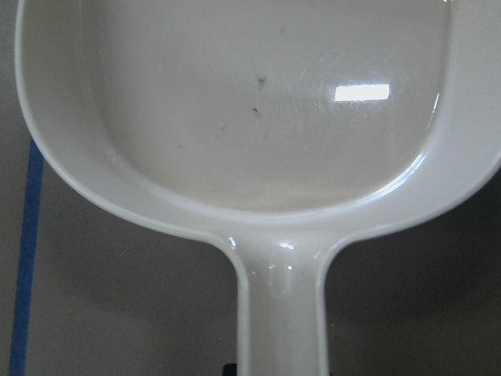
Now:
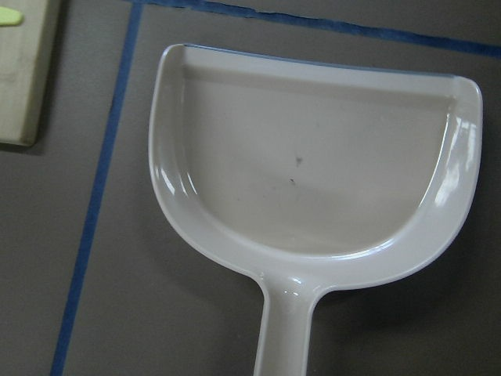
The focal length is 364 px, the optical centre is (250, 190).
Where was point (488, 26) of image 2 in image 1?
out of view
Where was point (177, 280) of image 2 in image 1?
[126, 270]
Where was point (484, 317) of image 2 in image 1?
out of view
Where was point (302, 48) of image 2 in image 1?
out of view
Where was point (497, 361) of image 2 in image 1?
out of view
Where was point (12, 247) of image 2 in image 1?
out of view
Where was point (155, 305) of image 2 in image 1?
[104, 309]
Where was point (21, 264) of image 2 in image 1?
out of view
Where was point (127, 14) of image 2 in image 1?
out of view
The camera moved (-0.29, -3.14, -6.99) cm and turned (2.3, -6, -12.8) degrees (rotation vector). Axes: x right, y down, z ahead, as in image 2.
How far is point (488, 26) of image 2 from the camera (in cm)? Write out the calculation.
Match in image 1: out of view, so can't triangulate
Estimated depth ≈ 30.6 cm
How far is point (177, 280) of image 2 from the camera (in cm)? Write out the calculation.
Match in image 1: (126, 270)
Lens distortion: small
Without the rotation = (126, 270) rotated by (-2.3, 6, 12.8) degrees = (150, 258)
Shift in x = 150 - 177 = -27 px
Pixels from centre = 150 - 250 = -100 px
Depth = (focal length · move right - pixels from centre · move ahead) / shift = (364 · (-0.29) - (-100) · (-6.99)) / (-27) = (-105.56 - 699) / (-27) = -804.56 / (-27) = 29.8 cm
